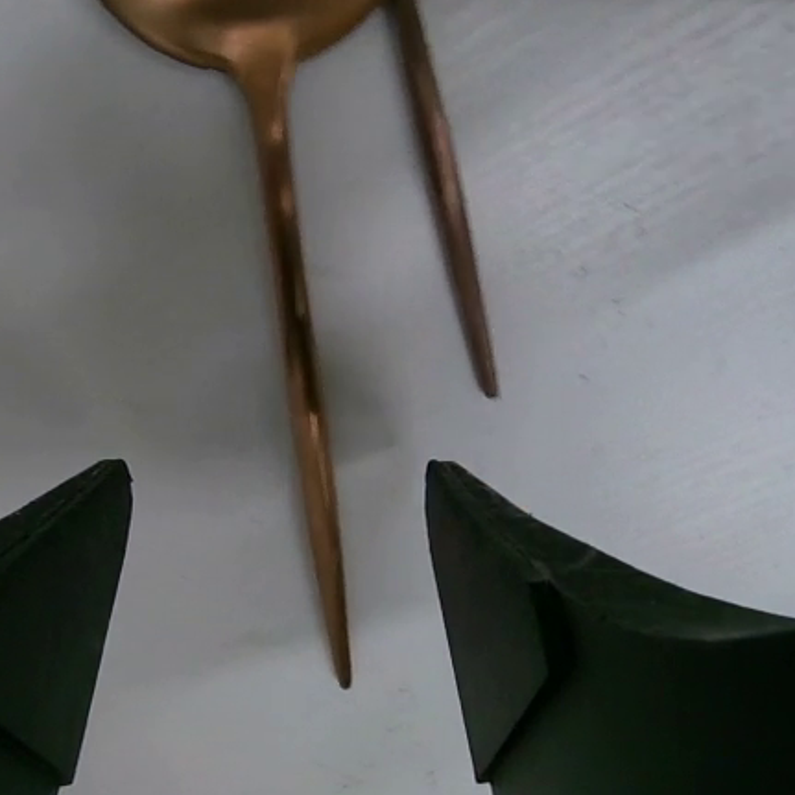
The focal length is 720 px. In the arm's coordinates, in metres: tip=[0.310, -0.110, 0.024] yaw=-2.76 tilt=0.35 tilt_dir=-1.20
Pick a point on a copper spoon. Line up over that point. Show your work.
Copper spoon: pixel (244, 10)
Spot straight below the gripper: (273, 443)
Gap right in the image ≈ -0.002 m
Gap up in the image ≈ 0.085 m
Image right, in the arm's axes = (cos(yaw), sin(yaw)) = (cos(-2.76), sin(-2.76)) = (-0.928, -0.372)
Image up, in the arm's axes = (-sin(yaw), cos(yaw)) = (0.372, -0.928)
Move = gap right × image right + gap up × image up = -0.002 × (-0.928, -0.372) + 0.085 × (0.372, -0.928) = (0.033, -0.078) m
Goal = tip + move = (0.310, -0.110) + (0.033, -0.078) = (0.343, -0.188) m
Distance to move = √(0.033² + (-0.078)²) = 0.085 m
Lined up before moving (within 0.02 m)? 0.085 ≥ 0.02, so no
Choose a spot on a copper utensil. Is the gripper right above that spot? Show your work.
Copper utensil: pixel (412, 37)
Spot straight below the gripper: (273, 443)
Gap right in the image ≈ 0.025 m
Gap up in the image ≈ 0.081 m
Image right, in the arm's axes = (cos(yaw), sin(yaw)) = (cos(-2.76), sin(-2.76)) = (-0.928, -0.372)
Image up, in the arm's axes = (-sin(yaw), cos(yaw)) = (0.372, -0.928)
Move = gap right × image right + gap up × image up = 0.025 × (-0.928, -0.372) + 0.081 × (0.372, -0.928) = (0.007, -0.084) m
Goal = tip + move = (0.310, -0.110) + (0.007, -0.084) = (0.317, -0.194) m
Distance to move = √(0.007² + (-0.084)²) = 0.084 m
Lined up (within 0.02 m)? 0.084 ≥ 0.02, so no
